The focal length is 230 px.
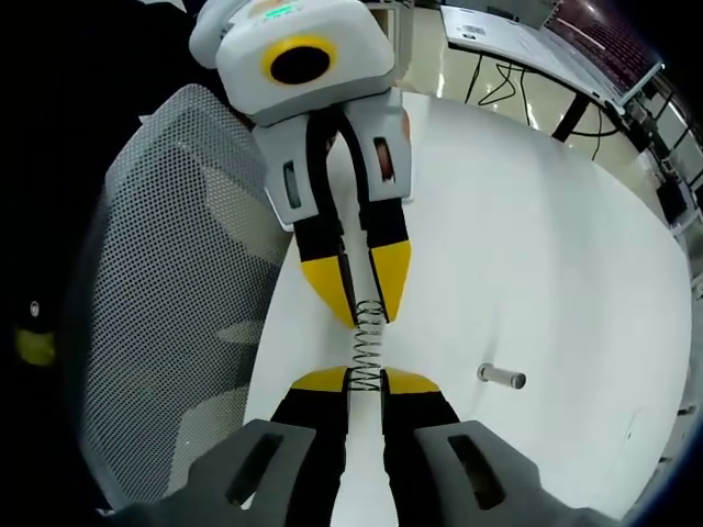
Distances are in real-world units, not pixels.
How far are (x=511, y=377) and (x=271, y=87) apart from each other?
208 mm

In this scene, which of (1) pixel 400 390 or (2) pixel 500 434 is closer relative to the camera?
(1) pixel 400 390

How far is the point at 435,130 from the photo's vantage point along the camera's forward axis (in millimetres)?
256

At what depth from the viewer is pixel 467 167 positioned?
0.234 metres

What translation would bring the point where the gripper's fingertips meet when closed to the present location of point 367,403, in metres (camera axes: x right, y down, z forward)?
(0.002, 0.053, 0.046)

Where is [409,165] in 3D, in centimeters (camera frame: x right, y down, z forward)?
(2.5, -5.2, 10.8)

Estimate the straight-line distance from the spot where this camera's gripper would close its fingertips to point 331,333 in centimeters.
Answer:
7.3

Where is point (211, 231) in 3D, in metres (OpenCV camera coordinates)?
(-0.131, -0.032, 0.173)

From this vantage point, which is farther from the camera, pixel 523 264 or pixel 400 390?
pixel 523 264

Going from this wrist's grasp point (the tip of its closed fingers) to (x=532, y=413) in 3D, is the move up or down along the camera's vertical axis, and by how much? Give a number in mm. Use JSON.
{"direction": "down", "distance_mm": 83}

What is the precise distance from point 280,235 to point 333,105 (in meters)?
0.169

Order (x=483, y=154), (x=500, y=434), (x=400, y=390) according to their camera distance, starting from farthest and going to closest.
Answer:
(x=483, y=154), (x=500, y=434), (x=400, y=390)

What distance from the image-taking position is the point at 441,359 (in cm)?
17.7

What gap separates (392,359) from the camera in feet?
0.594

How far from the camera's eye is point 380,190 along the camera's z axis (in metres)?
0.111

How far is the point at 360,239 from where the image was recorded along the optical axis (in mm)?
216

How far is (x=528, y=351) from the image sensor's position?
16.8 cm

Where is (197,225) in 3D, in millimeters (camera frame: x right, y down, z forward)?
(-138, -35, 160)

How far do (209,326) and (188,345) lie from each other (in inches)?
1.14

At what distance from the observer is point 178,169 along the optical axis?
130 millimetres

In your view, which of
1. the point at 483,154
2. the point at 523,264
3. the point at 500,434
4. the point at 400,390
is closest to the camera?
the point at 400,390

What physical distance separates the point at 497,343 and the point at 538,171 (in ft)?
0.782

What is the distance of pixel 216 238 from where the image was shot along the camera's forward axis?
17.9 cm

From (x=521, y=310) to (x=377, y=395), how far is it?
155 millimetres

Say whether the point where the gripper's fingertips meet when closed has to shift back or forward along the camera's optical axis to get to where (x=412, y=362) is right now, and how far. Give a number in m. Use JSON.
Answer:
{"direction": "forward", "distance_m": 0.053}

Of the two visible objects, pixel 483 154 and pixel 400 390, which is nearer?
pixel 400 390

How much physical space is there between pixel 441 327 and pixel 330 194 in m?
0.139
